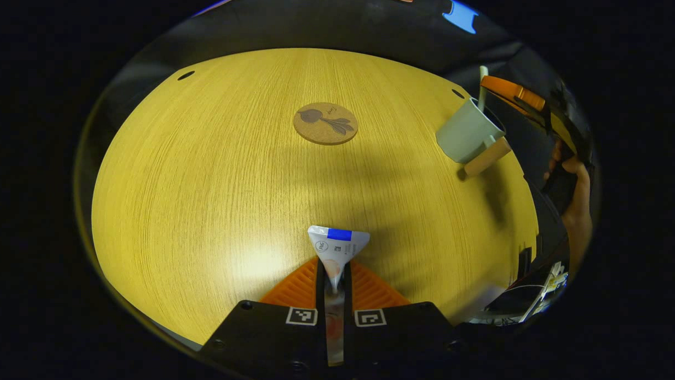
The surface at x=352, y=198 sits 178 millimetres from the camera.
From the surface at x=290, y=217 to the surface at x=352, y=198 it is 65 millimetres.
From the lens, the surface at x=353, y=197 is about 179 millimetres away.
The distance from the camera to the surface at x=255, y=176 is 168 millimetres.
